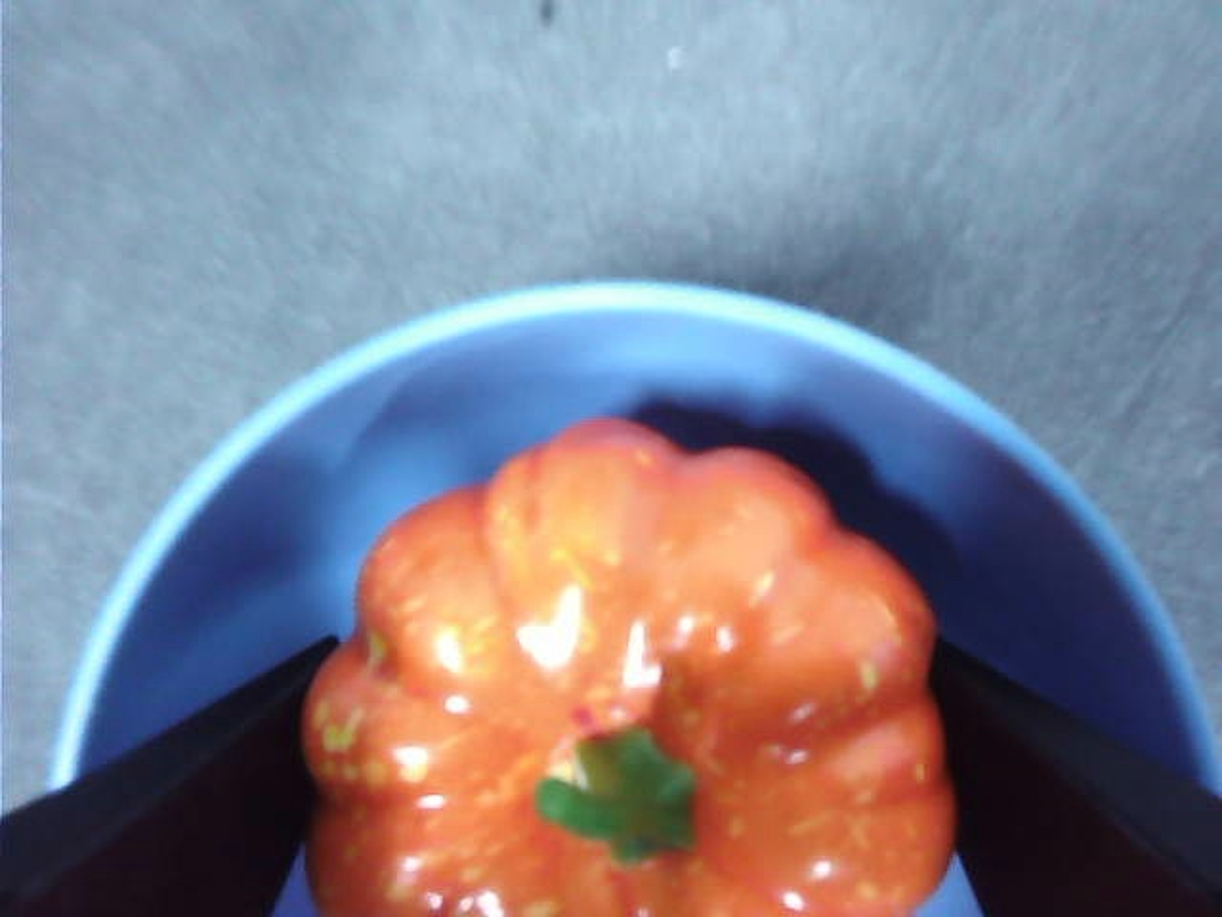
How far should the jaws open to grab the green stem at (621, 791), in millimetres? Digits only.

14

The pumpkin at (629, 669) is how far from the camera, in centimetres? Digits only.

9.1

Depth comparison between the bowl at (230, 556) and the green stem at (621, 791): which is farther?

bowl

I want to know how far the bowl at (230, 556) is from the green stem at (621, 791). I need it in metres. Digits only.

0.062

